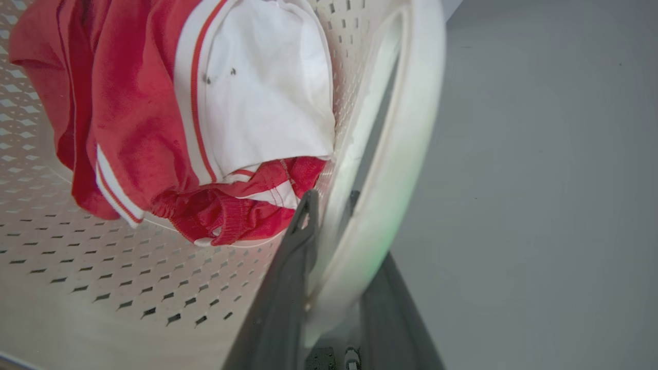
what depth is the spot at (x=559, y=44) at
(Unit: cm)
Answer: About 42.2 centimeters
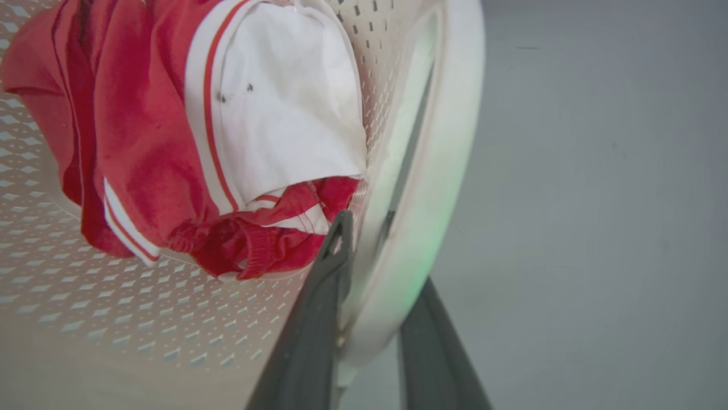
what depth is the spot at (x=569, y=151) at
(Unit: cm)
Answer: About 33.1 centimeters
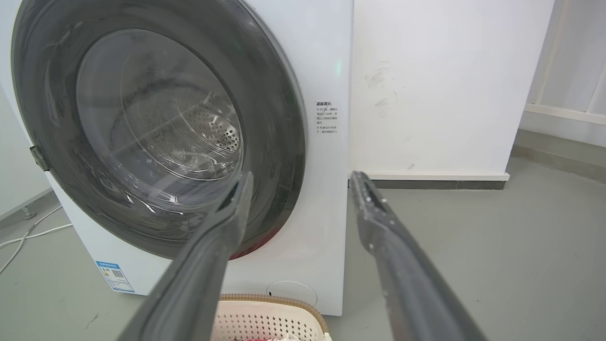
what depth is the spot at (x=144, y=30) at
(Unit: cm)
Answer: About 31.2 centimeters
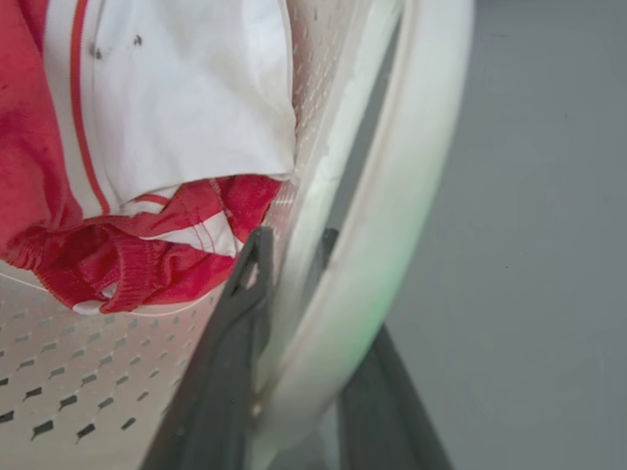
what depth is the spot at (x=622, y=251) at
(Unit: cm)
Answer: About 44.0 centimeters
